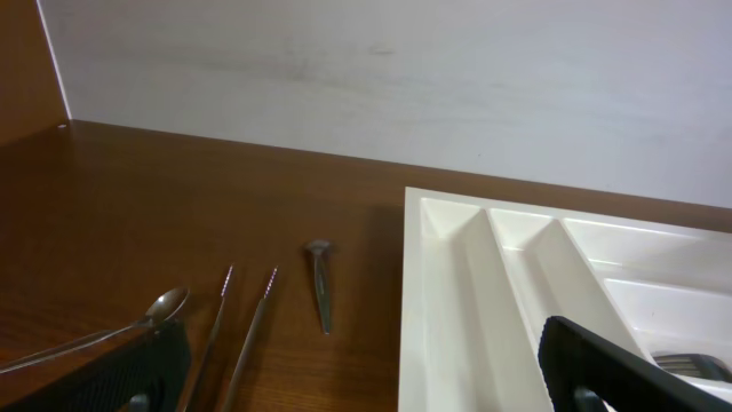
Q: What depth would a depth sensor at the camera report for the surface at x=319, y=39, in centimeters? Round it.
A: 54 centimetres
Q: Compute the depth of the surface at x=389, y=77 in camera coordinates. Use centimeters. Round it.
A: 56 centimetres
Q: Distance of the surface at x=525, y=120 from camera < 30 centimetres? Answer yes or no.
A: no
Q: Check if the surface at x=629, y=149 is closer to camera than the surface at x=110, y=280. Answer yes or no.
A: no
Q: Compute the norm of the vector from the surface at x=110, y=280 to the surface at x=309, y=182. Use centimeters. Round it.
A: 27 centimetres
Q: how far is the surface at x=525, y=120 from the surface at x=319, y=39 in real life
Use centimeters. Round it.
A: 33 centimetres
